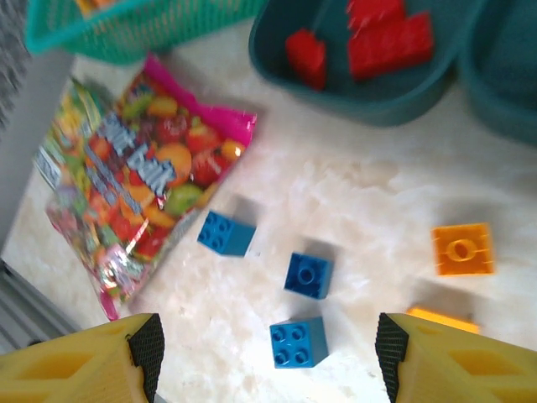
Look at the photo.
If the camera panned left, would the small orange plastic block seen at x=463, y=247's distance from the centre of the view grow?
Yes
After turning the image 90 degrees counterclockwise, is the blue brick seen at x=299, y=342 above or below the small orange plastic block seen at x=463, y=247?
Below
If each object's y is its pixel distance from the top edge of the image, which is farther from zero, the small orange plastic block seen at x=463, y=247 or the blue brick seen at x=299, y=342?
The blue brick
